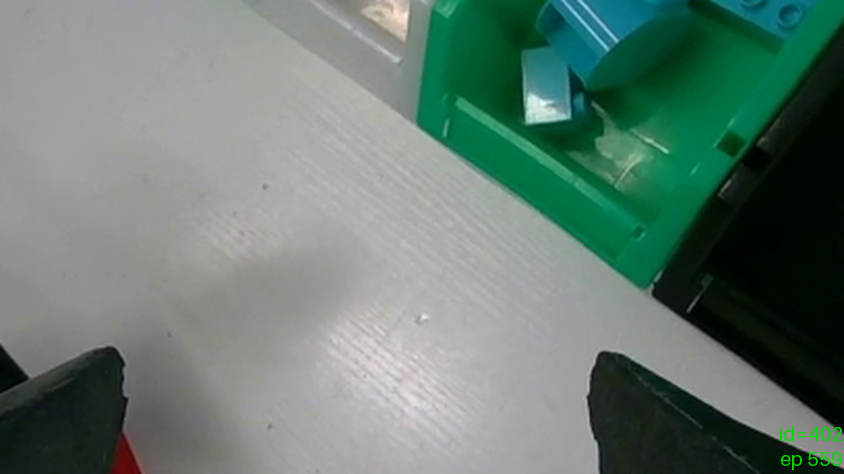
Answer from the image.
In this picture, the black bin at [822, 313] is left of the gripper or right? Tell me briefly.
Going by the photo, right.
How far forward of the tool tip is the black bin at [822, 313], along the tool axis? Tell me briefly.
4.2 inches ahead.
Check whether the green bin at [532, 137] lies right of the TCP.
yes
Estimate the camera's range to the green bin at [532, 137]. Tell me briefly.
The depth is 12.9 inches.
